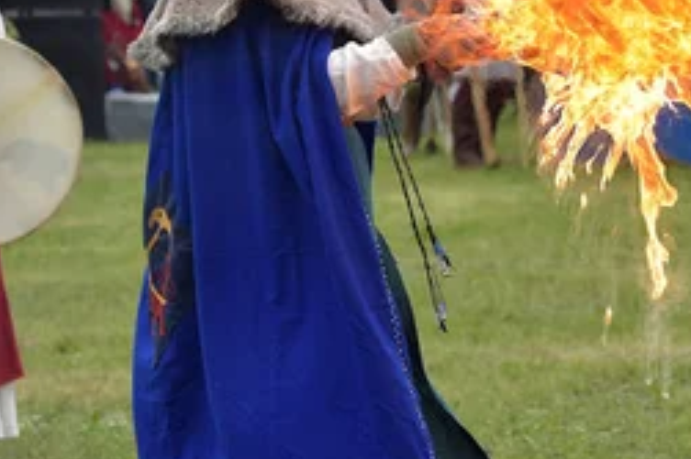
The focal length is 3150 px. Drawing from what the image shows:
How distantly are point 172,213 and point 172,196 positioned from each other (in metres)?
0.04

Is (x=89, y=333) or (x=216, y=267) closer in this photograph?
(x=216, y=267)

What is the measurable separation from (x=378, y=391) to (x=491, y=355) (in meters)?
4.88

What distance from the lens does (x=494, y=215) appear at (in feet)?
53.1

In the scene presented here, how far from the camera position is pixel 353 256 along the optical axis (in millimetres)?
6683

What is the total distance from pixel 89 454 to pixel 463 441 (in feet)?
9.45

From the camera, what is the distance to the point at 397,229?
16020 millimetres

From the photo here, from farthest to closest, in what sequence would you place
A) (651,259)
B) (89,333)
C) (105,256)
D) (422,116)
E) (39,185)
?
(422,116) > (105,256) > (89,333) > (39,185) > (651,259)

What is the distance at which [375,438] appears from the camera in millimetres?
6654

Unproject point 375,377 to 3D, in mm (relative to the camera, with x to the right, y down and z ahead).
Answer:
(64, 314, 6659)

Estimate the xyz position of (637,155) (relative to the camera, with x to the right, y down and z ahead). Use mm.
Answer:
(573, -146, 6176)

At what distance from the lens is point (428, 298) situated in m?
13.3

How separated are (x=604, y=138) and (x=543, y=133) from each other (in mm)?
252

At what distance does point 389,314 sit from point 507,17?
2.51ft

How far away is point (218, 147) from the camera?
6741mm

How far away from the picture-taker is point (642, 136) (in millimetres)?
6136

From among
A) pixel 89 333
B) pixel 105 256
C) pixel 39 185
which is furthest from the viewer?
pixel 105 256

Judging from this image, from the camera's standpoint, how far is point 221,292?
266 inches

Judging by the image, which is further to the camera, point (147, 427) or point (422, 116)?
point (422, 116)

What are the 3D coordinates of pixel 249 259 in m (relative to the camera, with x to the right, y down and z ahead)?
(-0.21, 0.06, 6.72)

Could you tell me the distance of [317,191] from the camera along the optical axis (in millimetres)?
6625

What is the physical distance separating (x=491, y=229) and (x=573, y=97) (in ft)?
30.9

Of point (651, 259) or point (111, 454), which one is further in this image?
point (111, 454)
